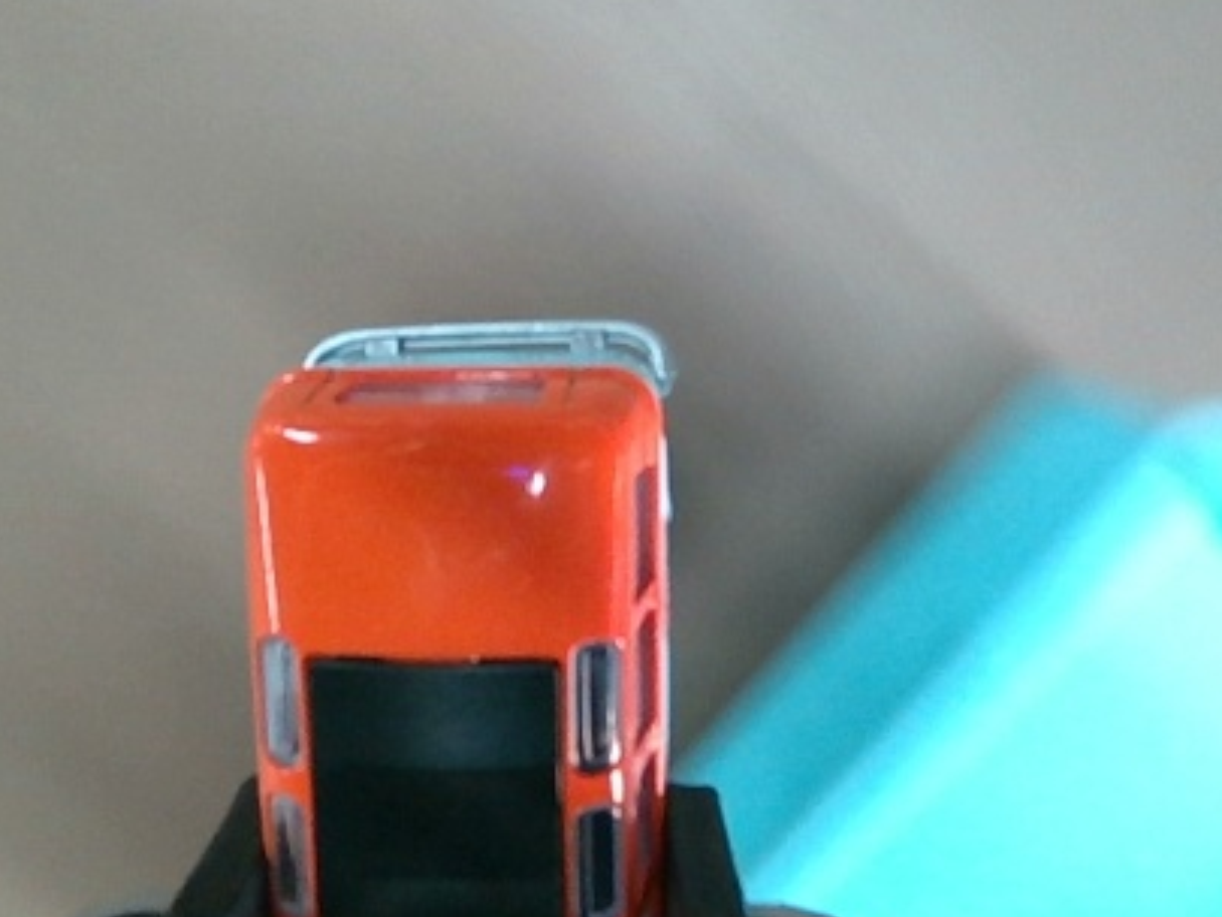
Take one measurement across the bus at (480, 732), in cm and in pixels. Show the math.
Physical size ≈ 4.5 cm
Edges: (257, 732), (665, 732)
Size in pixels = 665 - 257 = 408 px
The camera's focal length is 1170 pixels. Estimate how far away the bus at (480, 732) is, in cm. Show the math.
Depth = focal length × physical size / size in pixels = 1170 × 4.5 / 408 = 12.9 cm
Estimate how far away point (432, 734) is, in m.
0.123
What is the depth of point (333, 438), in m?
0.120
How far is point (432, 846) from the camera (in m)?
0.125
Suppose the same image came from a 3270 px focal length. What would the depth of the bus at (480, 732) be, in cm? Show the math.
Depth = focal length × physical size / size in pixels = 3270 × 4.5 / 408 = 36.1 cm
